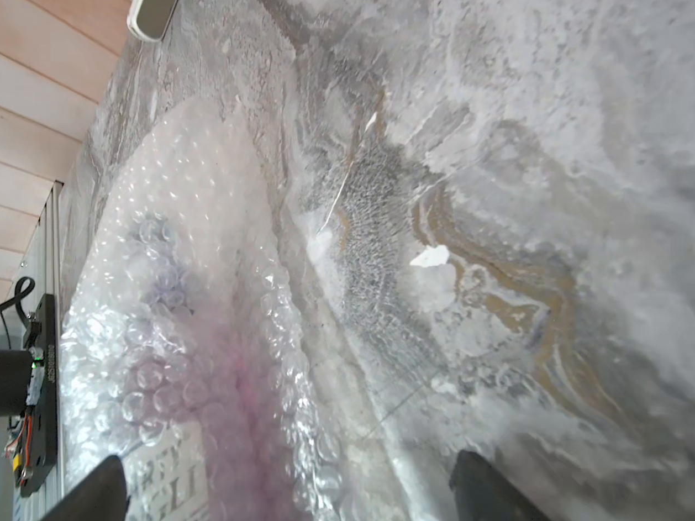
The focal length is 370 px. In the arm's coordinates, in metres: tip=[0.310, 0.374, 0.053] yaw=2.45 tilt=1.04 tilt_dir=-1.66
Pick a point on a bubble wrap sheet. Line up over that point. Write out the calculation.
Bubble wrap sheet: pixel (184, 364)
Going straight down, the gripper lands at: (379, 460)
Error right in the picture ≈ -0.065 m
Error up in the picture ≈ 0.029 m
Picture right, in the arm's axes = (cos(yaw), sin(yaw)) = (cos(2.45), sin(2.45)) = (-0.770, 0.638)
Picture up, in the arm's axes = (-sin(yaw), cos(yaw)) = (-0.638, -0.770)
Move = error right * picture right + error up * picture up = -0.065 * (-0.770, 0.638) + 0.029 * (-0.638, -0.770) = (0.032, -0.064) m
New position = tip + move = (0.310, 0.374) + (0.032, -0.064) = (0.342, 0.310) m
Distance to move = sqrt(0.032^2 + (-0.064)^2) = 0.072 m
Lined up to begin with (within 0.02 m)? 0.072 >= 0.02, so no
